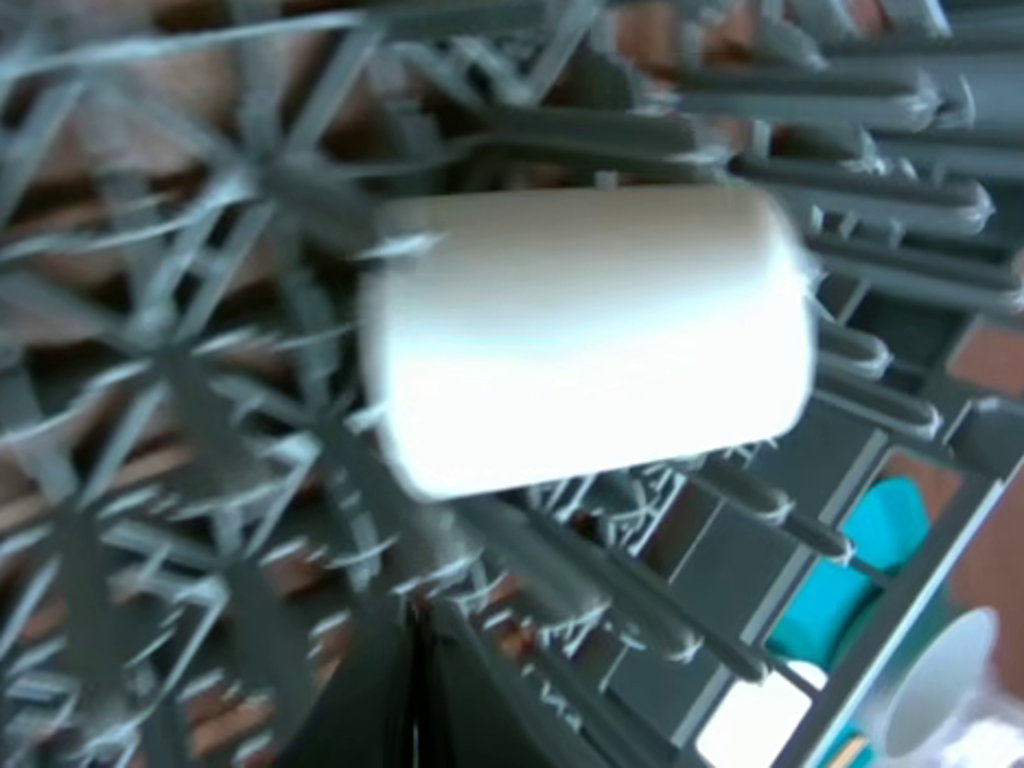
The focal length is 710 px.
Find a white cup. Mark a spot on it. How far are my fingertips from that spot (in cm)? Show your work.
Where the fingertips would meet: at (410, 627), depth: about 9.5 cm
White cup: at (587, 340), depth: about 14.1 cm
Ahead = object depth - fingertip depth = 14.1 - 9.5 = 4.6 cm
Right of the fingertips: about 3.5 cm
Down from the fingertips: about -4.1 cm
Distance = sqrt(ahead^2 + right^2 + down^2) = sqrt(4.6^2 + 3.5^2 + (-4.1)^2) = 7.1 cm
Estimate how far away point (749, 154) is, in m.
0.266
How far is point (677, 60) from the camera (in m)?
0.241
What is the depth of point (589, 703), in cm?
29.6
